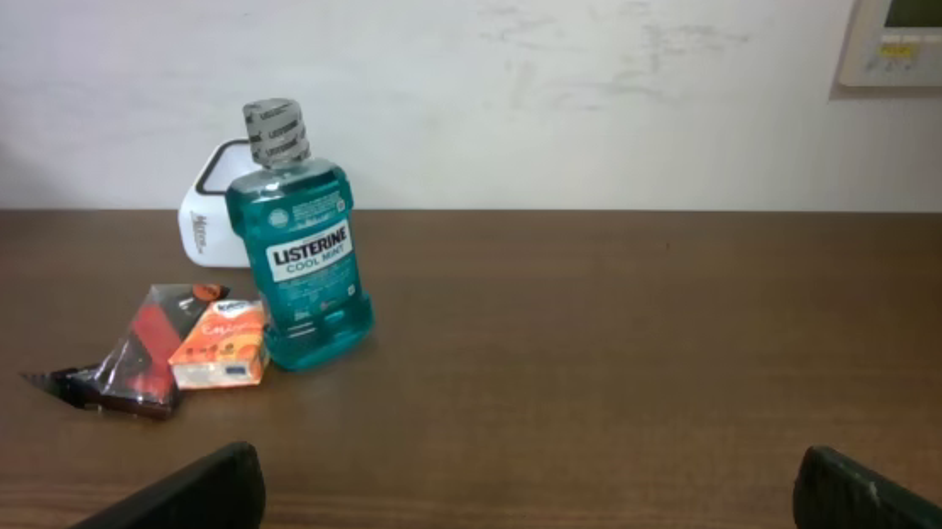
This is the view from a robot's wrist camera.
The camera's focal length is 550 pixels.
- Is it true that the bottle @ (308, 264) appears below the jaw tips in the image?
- No
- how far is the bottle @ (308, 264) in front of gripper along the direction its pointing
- 0.250 m
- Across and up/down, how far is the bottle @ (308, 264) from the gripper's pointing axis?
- Left 0.142 m, down 0.071 m
